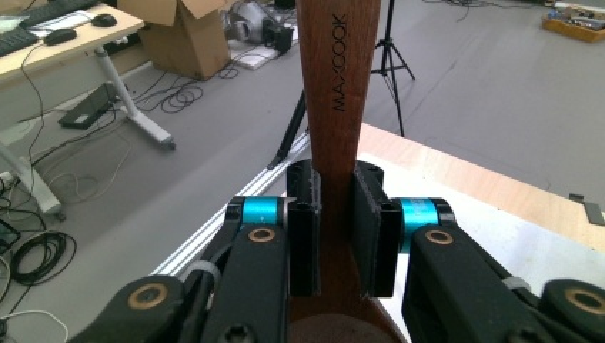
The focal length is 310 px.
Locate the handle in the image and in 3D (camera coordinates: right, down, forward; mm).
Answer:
(331, 107), at (8, -17, 84)

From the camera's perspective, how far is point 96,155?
64.34 inches

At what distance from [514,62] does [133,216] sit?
238.1 cm

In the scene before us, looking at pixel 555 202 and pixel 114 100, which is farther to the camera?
pixel 114 100

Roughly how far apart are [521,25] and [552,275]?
265.3 centimetres

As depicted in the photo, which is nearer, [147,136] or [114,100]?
[147,136]

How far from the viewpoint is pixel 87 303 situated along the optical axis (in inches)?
42.73

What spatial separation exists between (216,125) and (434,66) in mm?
1444

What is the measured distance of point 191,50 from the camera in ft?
6.331

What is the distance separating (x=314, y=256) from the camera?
0.261ft

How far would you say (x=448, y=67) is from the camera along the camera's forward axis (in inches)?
78.75

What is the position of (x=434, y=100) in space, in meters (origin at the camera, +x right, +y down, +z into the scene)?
(0.755, -0.406, 1.770)

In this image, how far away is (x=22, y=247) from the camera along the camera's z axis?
1258 millimetres

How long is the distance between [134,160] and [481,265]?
1769 mm

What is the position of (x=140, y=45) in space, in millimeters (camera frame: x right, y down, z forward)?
(-1173, -915, 2223)

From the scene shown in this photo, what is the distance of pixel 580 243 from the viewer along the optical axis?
0.454 metres

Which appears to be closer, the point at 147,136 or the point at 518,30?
the point at 147,136

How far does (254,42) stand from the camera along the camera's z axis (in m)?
2.270
